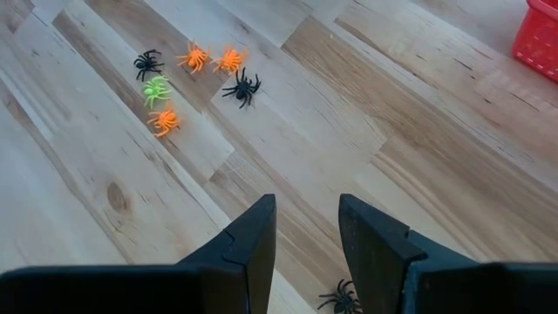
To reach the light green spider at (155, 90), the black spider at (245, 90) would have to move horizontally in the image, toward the left.
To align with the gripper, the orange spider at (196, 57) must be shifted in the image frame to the right.
